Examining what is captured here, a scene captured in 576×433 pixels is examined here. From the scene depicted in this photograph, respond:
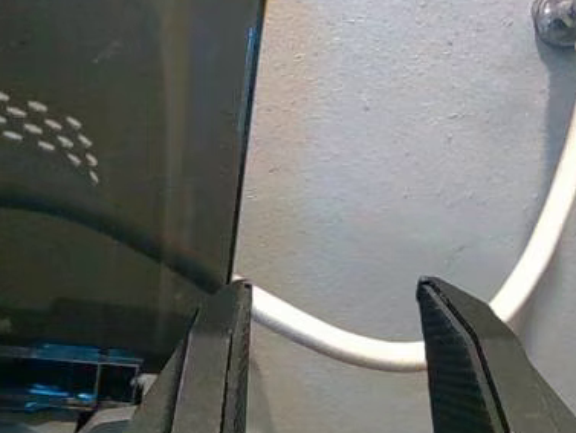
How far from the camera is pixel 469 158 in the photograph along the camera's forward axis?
0.561m

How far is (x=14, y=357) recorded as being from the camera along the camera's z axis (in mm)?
350

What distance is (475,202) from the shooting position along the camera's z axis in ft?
1.862

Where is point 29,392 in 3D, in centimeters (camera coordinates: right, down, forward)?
(-15.0, 10.2, 35.3)

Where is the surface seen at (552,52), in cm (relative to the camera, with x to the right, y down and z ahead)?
(23.6, -14.6, 55.9)

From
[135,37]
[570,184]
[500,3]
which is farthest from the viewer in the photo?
[500,3]

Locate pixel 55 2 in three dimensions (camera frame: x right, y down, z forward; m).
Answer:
(-0.124, -0.114, 0.325)

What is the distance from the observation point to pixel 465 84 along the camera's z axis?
1.808 ft

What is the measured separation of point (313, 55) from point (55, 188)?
0.872 ft

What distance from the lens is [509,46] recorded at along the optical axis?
55.2cm

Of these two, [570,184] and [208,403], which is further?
[570,184]

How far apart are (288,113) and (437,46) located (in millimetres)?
144

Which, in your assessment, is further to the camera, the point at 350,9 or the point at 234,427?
the point at 350,9

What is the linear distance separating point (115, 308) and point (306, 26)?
0.291 m

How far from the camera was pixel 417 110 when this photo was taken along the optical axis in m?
0.547

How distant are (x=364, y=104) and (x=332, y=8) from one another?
0.085 metres

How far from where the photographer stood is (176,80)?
345mm

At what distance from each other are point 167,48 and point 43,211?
11.4 centimetres

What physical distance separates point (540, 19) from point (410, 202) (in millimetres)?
196

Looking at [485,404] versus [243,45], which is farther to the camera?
[243,45]

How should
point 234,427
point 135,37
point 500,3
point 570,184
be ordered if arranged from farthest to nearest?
point 500,3, point 570,184, point 135,37, point 234,427

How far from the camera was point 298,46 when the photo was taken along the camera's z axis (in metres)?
0.520

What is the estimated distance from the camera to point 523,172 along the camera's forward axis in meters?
0.570
